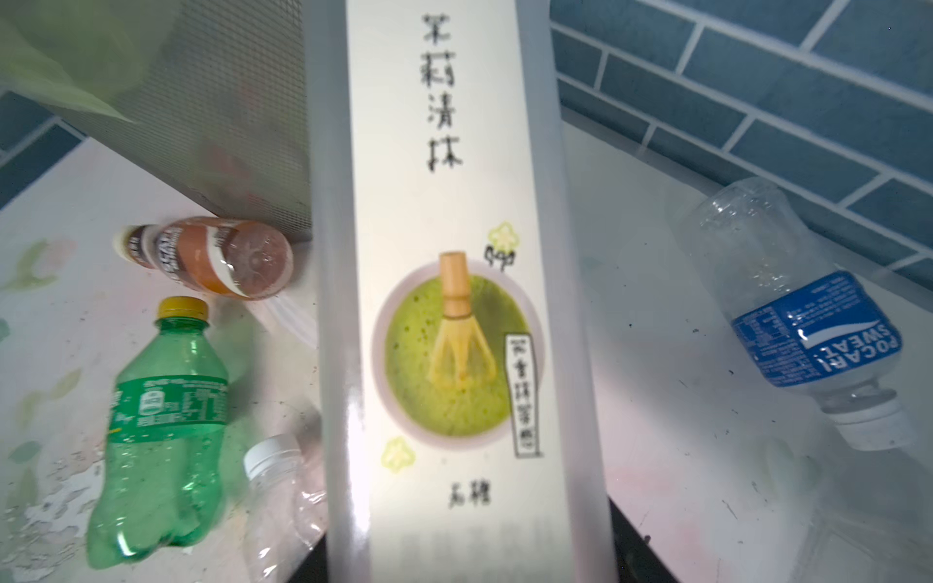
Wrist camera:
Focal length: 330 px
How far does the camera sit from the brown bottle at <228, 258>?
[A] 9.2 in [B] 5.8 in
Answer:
A
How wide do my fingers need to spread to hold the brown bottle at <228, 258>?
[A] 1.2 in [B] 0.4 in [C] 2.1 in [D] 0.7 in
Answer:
C
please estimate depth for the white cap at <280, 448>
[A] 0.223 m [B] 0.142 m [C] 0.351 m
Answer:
A
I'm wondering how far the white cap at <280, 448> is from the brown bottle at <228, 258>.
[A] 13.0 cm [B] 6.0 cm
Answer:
A
